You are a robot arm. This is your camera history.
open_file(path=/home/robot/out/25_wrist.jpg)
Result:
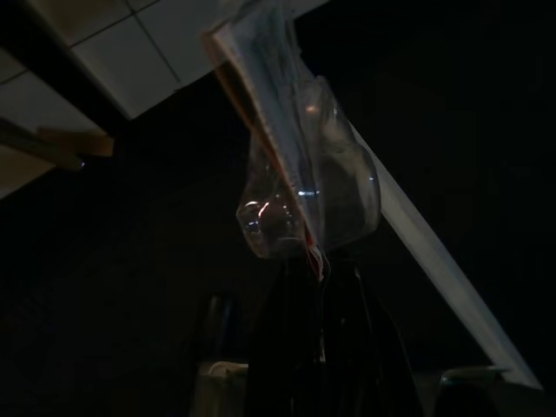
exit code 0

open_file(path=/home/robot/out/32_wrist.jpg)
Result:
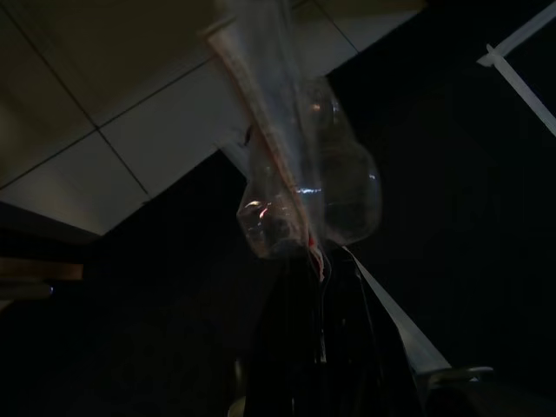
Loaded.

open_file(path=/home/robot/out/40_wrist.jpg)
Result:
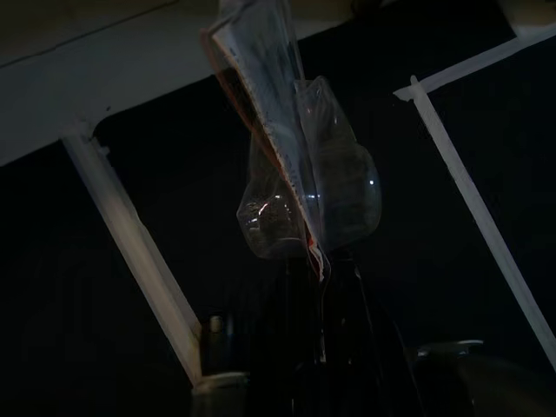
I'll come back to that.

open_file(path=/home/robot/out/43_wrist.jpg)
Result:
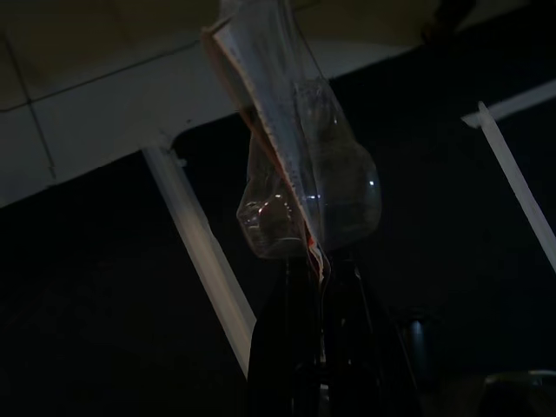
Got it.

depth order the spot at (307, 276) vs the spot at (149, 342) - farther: The spot at (149, 342).
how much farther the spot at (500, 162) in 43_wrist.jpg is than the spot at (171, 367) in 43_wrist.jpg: 5.4 inches.
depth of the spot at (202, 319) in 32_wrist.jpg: 25.0 inches.
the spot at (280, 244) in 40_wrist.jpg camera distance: 4.1 inches.
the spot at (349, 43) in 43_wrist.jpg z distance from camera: 30.6 inches.
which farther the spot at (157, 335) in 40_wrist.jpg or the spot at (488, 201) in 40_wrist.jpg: The spot at (488, 201) in 40_wrist.jpg.
